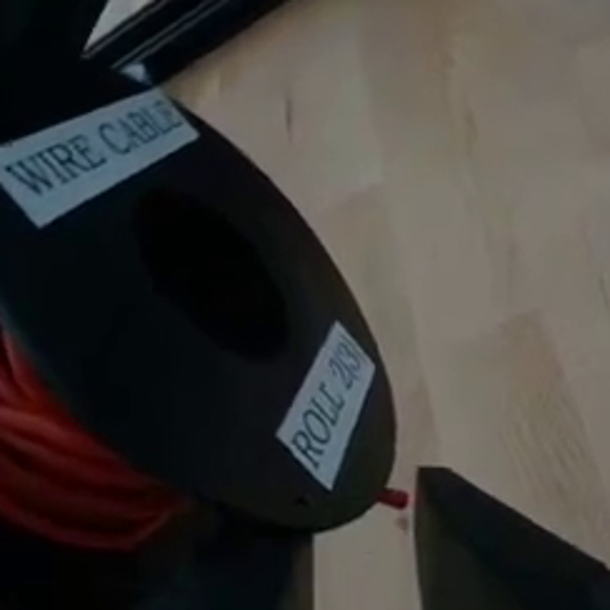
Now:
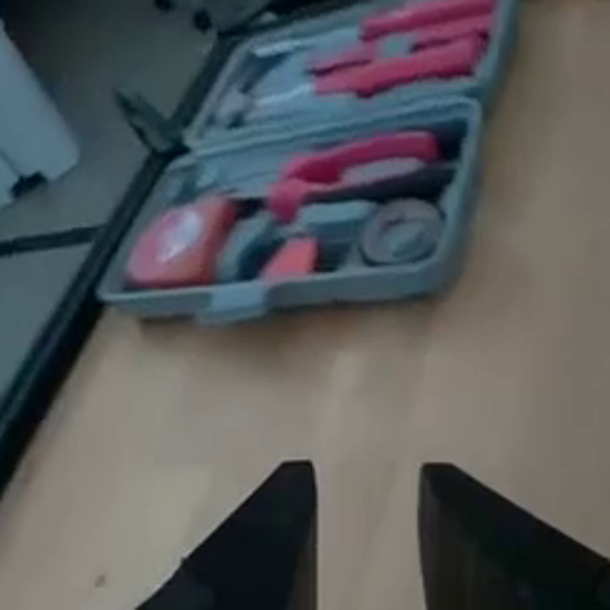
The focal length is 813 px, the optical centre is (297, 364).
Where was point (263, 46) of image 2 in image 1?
out of view
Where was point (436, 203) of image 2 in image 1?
hidden
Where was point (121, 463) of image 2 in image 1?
out of view
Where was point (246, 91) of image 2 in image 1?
out of view
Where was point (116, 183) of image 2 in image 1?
out of view
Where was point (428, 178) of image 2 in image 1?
hidden
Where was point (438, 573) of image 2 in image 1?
on the gripper
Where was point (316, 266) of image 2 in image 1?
hidden
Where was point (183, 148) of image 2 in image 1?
out of view
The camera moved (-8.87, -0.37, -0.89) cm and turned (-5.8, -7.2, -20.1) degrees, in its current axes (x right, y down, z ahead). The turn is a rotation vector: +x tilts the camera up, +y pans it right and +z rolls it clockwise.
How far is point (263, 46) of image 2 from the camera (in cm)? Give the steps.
Same point in image 1: out of view, so can't triangulate
Depth ≈ 57.0 cm
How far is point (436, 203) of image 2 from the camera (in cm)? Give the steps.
Same point in image 1: hidden, so can't triangulate
Depth ≈ 39.6 cm
